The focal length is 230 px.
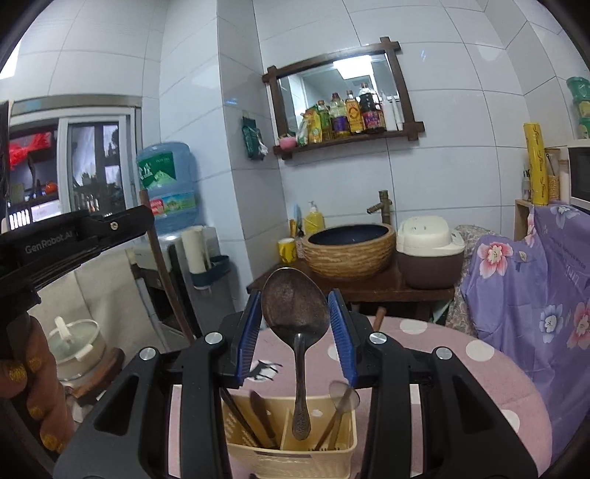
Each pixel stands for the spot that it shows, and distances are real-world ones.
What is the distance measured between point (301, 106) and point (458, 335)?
1220mm

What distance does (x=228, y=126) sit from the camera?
0.850 m

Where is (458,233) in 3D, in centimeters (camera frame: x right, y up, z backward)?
(58.3, 1.5, -66.1)

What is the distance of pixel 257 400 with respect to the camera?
0.622 ft

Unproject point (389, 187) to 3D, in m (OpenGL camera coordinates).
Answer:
(0.456, 0.244, -1.011)

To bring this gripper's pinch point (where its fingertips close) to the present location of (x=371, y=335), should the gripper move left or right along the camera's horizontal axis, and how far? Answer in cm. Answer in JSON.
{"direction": "right", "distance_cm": 2.8}

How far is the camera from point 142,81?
83.7 cm

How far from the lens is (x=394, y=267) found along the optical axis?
0.818 meters

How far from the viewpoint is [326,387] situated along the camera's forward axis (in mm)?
359

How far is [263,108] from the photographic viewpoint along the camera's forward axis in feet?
3.577

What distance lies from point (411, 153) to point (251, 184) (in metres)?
0.766

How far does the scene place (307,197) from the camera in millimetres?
1197

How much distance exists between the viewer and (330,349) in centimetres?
46.5

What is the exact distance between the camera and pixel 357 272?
2.483 feet

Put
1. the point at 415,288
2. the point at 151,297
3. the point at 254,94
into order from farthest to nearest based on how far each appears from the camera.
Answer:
the point at 254,94 → the point at 151,297 → the point at 415,288

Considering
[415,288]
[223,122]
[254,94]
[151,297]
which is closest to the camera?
[415,288]

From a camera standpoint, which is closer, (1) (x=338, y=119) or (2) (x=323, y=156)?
(1) (x=338, y=119)

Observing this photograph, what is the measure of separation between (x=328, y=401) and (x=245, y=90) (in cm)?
121.7

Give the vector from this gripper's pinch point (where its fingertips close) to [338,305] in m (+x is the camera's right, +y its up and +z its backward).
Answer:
(0.019, 0.004, 0.025)

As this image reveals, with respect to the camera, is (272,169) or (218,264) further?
(272,169)

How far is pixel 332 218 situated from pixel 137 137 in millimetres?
1144

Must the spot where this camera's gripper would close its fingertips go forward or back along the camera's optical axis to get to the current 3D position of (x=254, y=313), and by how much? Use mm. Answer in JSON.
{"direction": "back", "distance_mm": 29}

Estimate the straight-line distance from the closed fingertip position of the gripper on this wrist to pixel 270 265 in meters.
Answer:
0.982

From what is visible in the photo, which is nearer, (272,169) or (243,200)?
(243,200)

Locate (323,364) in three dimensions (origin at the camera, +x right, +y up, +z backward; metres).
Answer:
(0.060, -0.268, -0.423)

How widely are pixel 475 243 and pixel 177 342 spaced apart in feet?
4.468

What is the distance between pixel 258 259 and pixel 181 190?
0.456 meters
